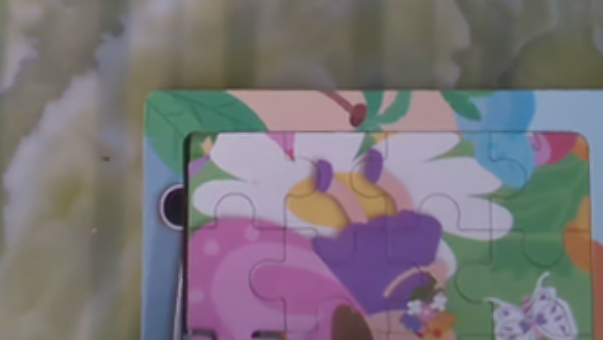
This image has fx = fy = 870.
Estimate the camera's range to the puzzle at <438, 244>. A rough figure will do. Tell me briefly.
Estimated at 0.26 m.
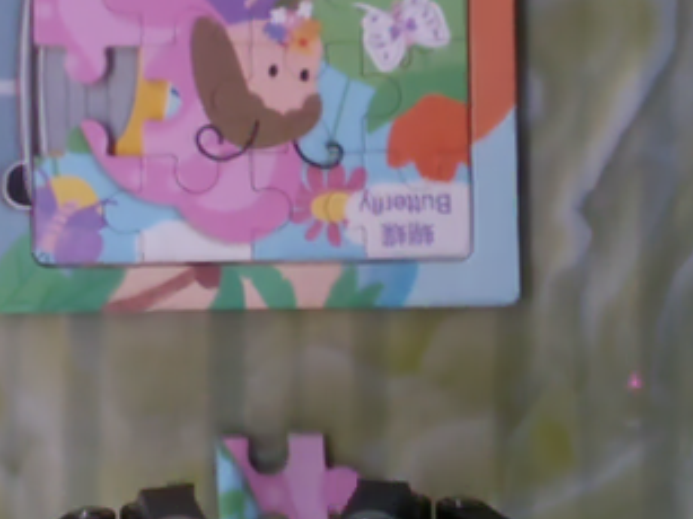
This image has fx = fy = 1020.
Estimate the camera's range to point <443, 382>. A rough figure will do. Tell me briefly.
Estimated at 0.29 m.
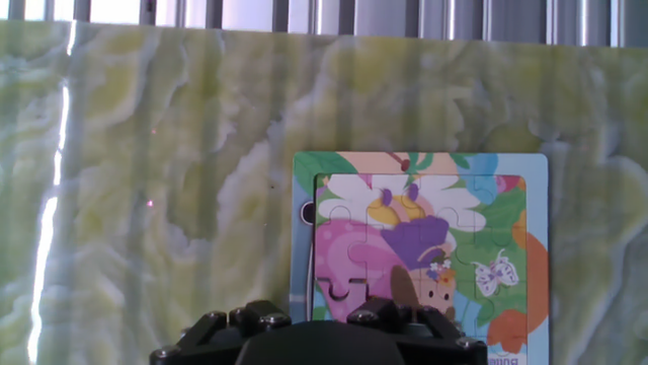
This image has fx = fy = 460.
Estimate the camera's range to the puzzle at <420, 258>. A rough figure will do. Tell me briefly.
Estimated at 0.26 m.
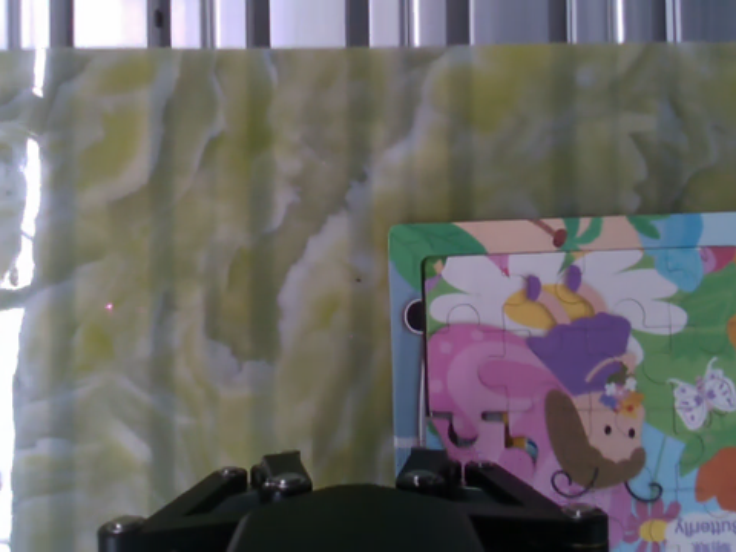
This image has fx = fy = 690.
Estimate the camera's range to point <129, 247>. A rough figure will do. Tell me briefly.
Estimated at 0.28 m.
